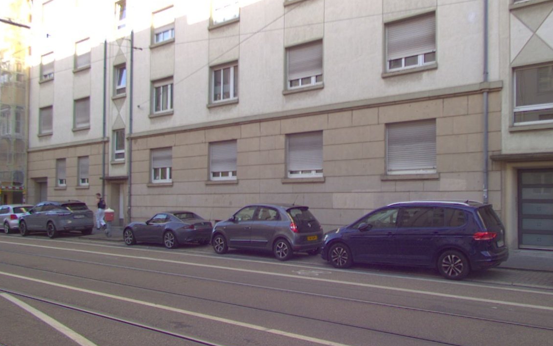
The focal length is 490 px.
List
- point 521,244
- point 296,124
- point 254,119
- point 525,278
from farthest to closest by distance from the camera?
point 254,119
point 296,124
point 521,244
point 525,278

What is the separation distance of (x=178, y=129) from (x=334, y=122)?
26.7ft

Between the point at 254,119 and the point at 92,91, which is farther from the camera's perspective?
the point at 92,91

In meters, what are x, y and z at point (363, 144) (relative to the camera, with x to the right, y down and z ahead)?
(2.91, -0.93, 16.12)

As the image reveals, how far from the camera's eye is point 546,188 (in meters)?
13.1

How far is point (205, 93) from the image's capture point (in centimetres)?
2117

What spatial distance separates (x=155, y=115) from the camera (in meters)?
23.3

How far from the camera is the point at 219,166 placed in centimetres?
2065

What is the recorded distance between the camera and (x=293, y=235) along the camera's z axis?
13.1m

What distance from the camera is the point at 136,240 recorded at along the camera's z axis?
17521mm

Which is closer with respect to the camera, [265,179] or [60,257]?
[60,257]

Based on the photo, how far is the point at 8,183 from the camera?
30.3 metres

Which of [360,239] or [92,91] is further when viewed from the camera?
[92,91]

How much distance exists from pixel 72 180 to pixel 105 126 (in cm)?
419

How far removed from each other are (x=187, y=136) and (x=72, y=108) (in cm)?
1037

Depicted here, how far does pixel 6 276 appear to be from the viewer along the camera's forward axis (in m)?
9.69

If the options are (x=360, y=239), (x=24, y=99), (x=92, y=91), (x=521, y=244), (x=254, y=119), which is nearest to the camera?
(x=360, y=239)

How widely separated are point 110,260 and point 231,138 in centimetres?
859

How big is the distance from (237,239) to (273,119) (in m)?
5.84

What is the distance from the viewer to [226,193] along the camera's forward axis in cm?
2006

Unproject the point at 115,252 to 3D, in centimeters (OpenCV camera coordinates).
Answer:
(-513, 246, 1544)

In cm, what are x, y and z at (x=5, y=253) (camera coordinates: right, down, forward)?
(-806, 234, 1448)

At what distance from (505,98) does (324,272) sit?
7.16 meters
